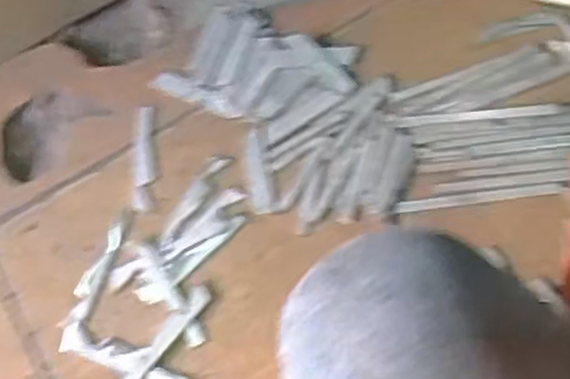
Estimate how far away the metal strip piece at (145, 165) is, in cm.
82.4
